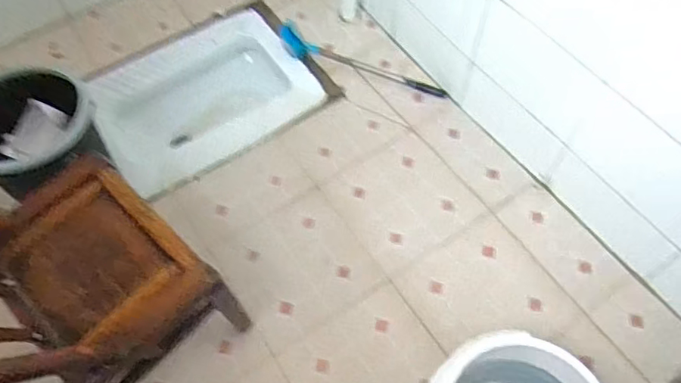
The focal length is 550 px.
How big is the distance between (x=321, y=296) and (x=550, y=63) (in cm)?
71.1

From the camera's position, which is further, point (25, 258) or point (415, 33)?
point (415, 33)

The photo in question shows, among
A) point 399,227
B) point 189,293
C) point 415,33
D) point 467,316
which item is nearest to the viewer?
point 189,293

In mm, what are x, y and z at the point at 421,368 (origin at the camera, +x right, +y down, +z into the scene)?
(168, 367, 1148)

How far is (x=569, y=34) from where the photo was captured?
1134 mm

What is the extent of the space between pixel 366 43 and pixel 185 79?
544 mm

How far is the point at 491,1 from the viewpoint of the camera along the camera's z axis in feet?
4.06

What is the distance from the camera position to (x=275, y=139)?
1471 millimetres

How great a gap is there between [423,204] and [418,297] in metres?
0.23

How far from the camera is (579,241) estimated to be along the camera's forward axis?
1.26 metres

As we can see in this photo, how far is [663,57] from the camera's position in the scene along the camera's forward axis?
1.00m

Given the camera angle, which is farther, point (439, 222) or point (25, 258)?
point (439, 222)

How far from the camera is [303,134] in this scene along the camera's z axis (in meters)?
1.48

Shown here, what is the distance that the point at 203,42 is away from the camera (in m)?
1.68

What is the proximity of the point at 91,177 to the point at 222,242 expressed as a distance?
14.87 inches

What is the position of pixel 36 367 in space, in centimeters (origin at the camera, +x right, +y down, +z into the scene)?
(-39.3, 22.8, 71.8)

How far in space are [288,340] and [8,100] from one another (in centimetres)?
78.2

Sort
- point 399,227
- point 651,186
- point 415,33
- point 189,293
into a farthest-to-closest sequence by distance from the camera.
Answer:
1. point 415,33
2. point 399,227
3. point 651,186
4. point 189,293

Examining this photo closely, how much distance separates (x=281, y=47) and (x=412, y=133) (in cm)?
48.0

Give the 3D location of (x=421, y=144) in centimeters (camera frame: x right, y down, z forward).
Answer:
(20.7, -12.0, 142.7)

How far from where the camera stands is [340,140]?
1454mm

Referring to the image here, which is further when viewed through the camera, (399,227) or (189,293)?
(399,227)

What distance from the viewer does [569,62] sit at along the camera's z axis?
3.801 feet
